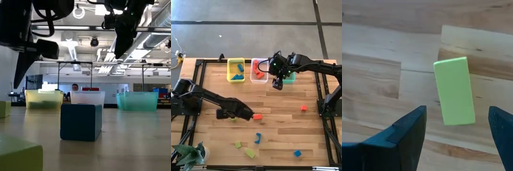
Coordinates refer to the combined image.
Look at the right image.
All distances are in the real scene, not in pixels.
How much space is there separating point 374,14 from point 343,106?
4.81 inches

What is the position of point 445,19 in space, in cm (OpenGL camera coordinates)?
(1.8, 6.7, -15.4)

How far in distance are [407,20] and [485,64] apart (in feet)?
0.306

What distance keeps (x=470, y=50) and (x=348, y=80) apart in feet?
0.494

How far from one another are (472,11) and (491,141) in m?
0.142

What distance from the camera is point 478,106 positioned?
0.538ft

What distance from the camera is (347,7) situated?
0.181 meters

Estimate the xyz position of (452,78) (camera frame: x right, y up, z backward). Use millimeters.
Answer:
(22, 7, -137)

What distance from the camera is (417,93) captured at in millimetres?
181

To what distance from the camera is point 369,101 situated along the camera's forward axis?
0.659ft

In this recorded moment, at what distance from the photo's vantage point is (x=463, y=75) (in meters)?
0.134

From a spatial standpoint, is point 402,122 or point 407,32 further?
point 407,32

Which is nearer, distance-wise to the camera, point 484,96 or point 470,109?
point 470,109

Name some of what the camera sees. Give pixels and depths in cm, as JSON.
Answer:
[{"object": "yellow-green rectangular block", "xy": [454, 91], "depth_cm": 13.9}]

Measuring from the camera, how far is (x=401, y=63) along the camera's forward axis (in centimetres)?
17.8

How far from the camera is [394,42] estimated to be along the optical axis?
174 mm

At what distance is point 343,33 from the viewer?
0.189 m

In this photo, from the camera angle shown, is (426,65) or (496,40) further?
(426,65)
